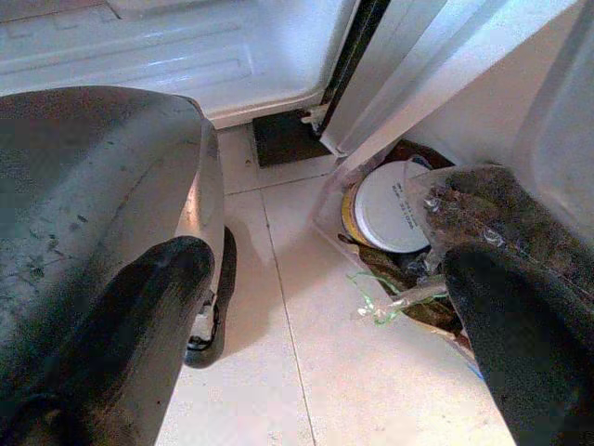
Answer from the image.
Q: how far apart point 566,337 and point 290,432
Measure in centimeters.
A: around 55.3 centimeters
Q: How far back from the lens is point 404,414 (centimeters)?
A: around 53.9 centimeters
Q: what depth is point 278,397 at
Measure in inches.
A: around 21.2 inches
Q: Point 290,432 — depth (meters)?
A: around 0.535 meters
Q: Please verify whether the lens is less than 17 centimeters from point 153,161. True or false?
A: true
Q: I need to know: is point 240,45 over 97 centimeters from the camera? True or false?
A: false
